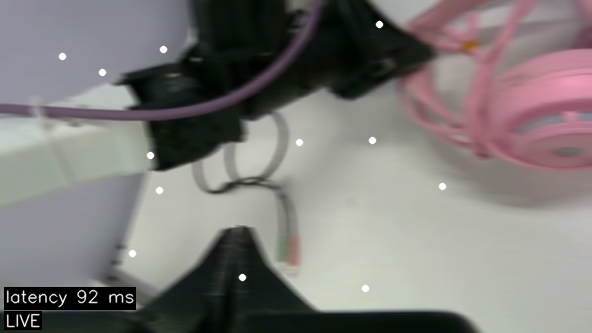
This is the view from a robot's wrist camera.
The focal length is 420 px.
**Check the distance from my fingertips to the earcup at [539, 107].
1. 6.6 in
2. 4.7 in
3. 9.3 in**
3

